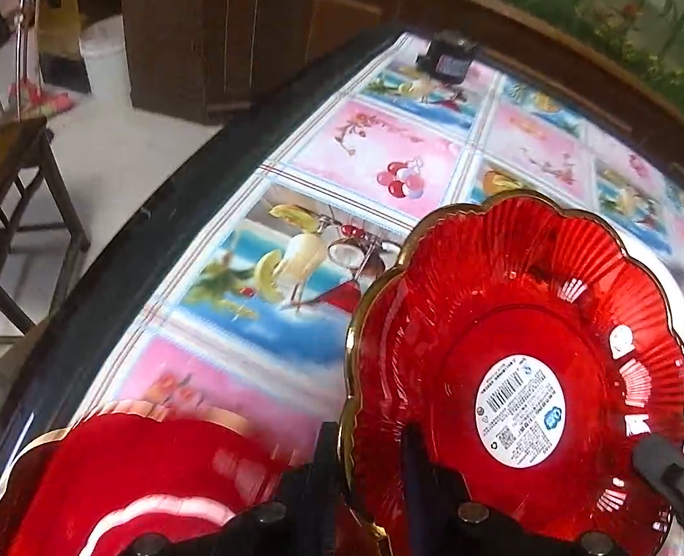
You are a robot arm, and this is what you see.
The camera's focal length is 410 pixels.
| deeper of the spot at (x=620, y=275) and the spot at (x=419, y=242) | The spot at (x=620, y=275). |
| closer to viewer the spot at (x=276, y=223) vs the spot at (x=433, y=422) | The spot at (x=433, y=422). |
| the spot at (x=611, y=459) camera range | 132 mm. |
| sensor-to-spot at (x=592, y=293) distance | 155 mm. |
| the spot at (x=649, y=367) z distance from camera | 138 mm. |
